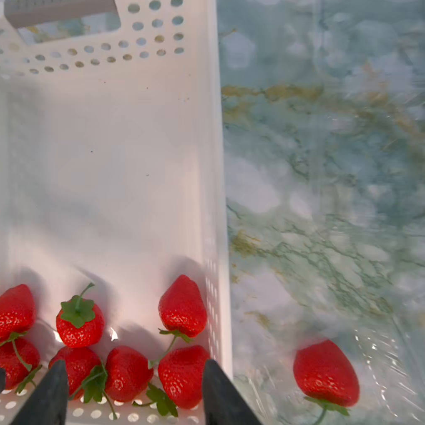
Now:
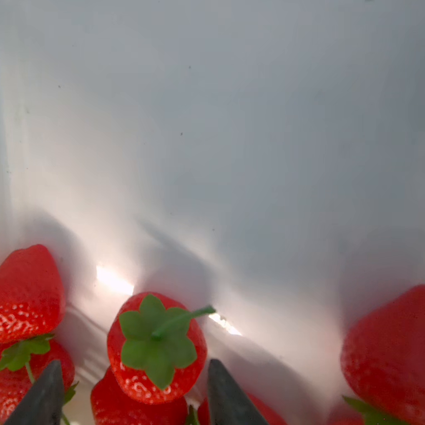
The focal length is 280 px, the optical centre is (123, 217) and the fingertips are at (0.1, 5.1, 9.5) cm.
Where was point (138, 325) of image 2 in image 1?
[69, 306]
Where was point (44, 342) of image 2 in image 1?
[23, 335]
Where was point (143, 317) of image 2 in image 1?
[71, 305]
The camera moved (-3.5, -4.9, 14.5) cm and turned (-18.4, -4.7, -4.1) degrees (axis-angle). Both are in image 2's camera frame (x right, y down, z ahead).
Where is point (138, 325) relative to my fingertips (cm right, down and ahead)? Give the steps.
In image 1: (69, 306)
Lens distortion: small
Corrected for the turn = (69, 306) rotated by (18.4, 4.7, 4.1) degrees = (92, 210)
Shift in y = 210 − 325 = -115 px
Pixels from centre = 210 − 217 = -7 px
Depth = (focal length × move down − pixels from centre × move ahead) ÷ shift = (280 × (-4.9) − (-7) × 14.5) ÷ (-115) = (-1372 − (-101.5)) ÷ (-115) = -1270.5 ÷ (-115) = 11.0 cm
Right of the camera ≈ 0.6 cm
Down from the camera ≈ 3.9 cm
Offset = (right, down, depth) − fingertips = (0.6, 3.9, 11.0) − (0.1, 5.1, 9.5) = (0.5, -1.2, 1.5) cm
Would the fingertips close on that exact spot? no
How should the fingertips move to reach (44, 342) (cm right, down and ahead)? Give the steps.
In image 1: (23, 335)
Lens distortion: small
Corrected for the turn = (23, 335) rotated by (18.4, 4.7, 4.1) degrees = (50, 231)
Shift in y = 231 − 342 = -111 px
Pixels from centre = 231 − 217 = 14 px
Depth = (focal length × move down − pixels from centre × move ahead) ÷ shift = (280 × (-4.9) − 14 × 14.5) ÷ (-111) = (-1372 − 203) ÷ (-111) = -1575 ÷ (-111) = 14.2 cm
Right of the camera ≈ -4.0 cm
Down from the camera ≈ 5.9 cm
Offset = (right, down, depth) − fingertips = (-4.0, 5.9, 14.2) − (0.1, 5.1, 9.5) = (-4.1, 0.8, 4.7) cm
Would the fingertips close on that exact spot? no
